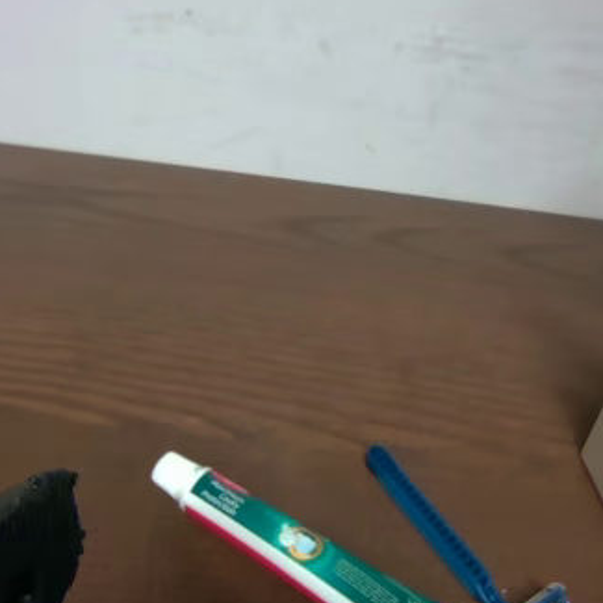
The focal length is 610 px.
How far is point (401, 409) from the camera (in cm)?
35.5
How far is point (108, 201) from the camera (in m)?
0.529
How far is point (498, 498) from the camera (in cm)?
31.0
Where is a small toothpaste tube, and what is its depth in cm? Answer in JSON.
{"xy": [353, 589], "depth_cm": 24.5}
